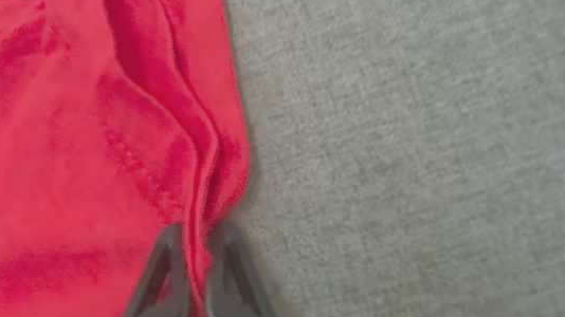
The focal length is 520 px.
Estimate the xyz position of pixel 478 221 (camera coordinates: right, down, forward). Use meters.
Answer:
(0.033, 0.011, 0.093)

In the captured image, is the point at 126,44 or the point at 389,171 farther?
the point at 126,44

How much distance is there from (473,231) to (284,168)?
0.117ft

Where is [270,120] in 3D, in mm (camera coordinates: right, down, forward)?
(-3, -8, 109)

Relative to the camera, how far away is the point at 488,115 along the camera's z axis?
10.0cm

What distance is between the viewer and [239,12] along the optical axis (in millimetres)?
122

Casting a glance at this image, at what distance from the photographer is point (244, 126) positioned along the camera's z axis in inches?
4.32

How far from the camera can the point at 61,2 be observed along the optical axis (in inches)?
5.07

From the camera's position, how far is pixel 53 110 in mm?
119

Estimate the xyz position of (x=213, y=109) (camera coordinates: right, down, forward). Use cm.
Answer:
(-1.5, -1.0, 11.2)

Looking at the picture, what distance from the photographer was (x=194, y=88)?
0.115 meters

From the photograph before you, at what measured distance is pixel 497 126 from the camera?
9.9cm

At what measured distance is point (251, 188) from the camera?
0.340ft

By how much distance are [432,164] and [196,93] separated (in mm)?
50

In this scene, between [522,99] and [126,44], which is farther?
[126,44]

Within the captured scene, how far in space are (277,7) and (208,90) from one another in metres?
0.024

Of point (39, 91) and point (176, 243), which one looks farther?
point (39, 91)

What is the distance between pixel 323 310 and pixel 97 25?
0.083 meters

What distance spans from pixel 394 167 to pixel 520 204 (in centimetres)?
2.2

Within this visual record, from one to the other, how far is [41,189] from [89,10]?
0.045m

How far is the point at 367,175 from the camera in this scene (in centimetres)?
10.0
